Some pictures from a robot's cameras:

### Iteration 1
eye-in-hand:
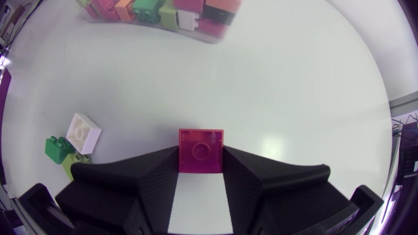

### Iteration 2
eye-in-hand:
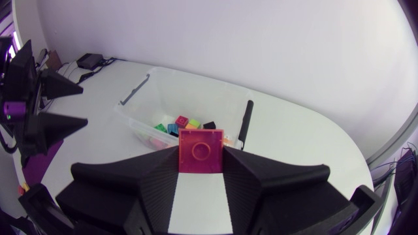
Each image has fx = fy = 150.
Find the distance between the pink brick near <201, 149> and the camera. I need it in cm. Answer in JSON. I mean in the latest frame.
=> {"answer_cm": 10.0}
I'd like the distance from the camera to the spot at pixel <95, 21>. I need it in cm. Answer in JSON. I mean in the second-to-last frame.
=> {"answer_cm": 15.9}
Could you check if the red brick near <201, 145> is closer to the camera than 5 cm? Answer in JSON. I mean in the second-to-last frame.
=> {"answer": false}
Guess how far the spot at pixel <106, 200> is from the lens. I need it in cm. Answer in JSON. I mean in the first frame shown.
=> {"answer_cm": 3.3}
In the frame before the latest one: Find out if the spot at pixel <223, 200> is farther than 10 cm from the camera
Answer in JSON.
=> {"answer": true}
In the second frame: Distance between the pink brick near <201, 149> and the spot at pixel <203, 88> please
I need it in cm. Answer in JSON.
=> {"answer_cm": 28.8}
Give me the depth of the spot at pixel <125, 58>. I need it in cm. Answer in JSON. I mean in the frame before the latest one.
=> {"answer_cm": 15.4}
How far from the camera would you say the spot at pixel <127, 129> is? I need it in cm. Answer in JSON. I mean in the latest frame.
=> {"answer_cm": 46.0}
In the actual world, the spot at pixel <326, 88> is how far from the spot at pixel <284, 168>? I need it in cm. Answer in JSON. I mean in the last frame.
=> {"answer_cm": 65.0}
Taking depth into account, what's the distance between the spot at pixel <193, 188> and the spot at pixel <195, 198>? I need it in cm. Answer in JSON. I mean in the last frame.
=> {"answer_cm": 2.6}
